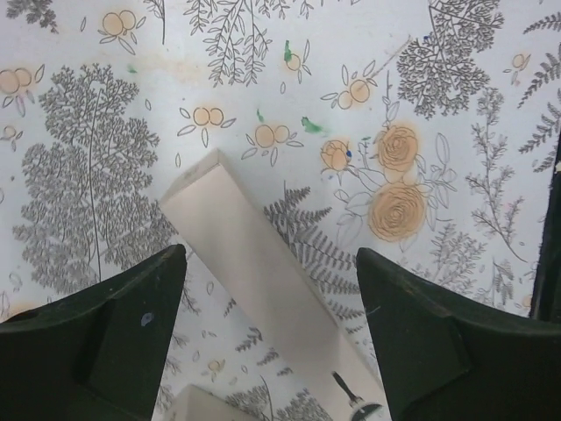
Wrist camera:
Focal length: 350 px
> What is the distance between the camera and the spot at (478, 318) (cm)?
Somewhere near 7.3 centimeters.
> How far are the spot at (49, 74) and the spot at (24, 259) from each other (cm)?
Around 10.3 centimeters, point to point.
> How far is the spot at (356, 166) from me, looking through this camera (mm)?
I'd say 210 millimeters.
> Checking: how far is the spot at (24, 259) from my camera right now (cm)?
It's about 19.5 centimeters away.
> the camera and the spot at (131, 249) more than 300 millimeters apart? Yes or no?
No
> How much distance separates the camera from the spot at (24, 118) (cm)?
Roughly 17.6 centimeters from the viewpoint.
